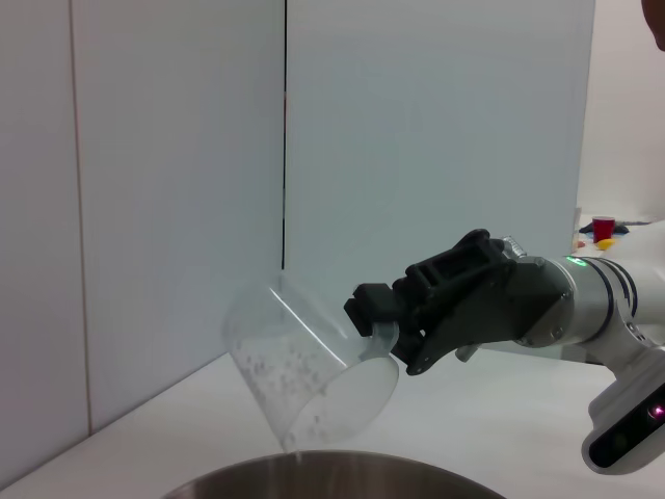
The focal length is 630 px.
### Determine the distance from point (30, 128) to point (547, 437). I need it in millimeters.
532 mm

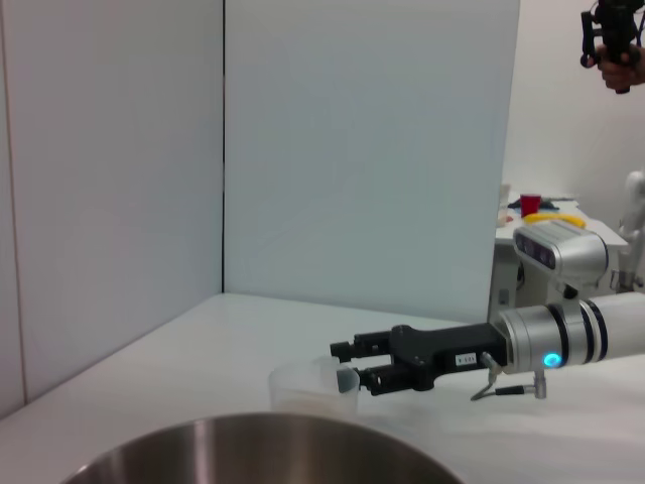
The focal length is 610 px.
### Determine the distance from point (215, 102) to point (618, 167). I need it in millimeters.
2030 mm

